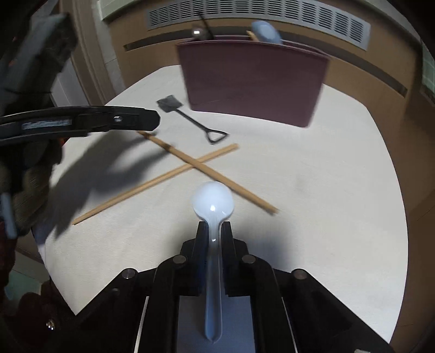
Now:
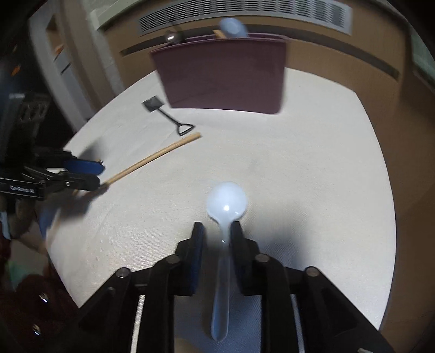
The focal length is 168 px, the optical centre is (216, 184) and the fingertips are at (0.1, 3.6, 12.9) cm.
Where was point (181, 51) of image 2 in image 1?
[213, 48]
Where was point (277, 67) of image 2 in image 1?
[314, 81]
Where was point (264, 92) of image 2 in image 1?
[297, 104]
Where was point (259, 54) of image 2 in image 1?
[297, 65]
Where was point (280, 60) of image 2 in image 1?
[318, 75]
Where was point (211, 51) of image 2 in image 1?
[248, 54]
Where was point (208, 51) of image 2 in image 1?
[245, 53]
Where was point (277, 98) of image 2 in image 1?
[309, 112]
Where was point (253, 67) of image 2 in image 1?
[288, 77]
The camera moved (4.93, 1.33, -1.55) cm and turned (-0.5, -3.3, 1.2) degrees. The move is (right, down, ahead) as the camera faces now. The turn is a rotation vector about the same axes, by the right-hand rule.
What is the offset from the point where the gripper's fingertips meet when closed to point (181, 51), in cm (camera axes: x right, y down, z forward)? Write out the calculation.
Same point in image 1: (213, 48)
Lens distortion: too large to triangulate
Depth by eye ~ 16.0 cm
Right of the camera ~ -4.5 cm
Down from the camera ~ -17.0 cm
From the fingertips = (right, down, depth) - fingertips = (-4.5, -17.0, 16.0) - (0.1, 3.6, 12.9) = (-4.6, -20.6, 3.1) cm
Would closing now pinch that exact spot? no
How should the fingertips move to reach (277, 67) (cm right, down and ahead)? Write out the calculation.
Same point in image 1: (314, 81)
Lens distortion: too large to triangulate
Depth by eye ~ 15.2 cm
Right of the camera ~ 7.2 cm
Down from the camera ~ -13.8 cm
From the fingertips = (right, down, depth) - fingertips = (7.2, -13.8, 15.2) - (0.1, 3.6, 12.9) = (7.1, -17.4, 2.3) cm
Would closing now pinch that exact spot? no
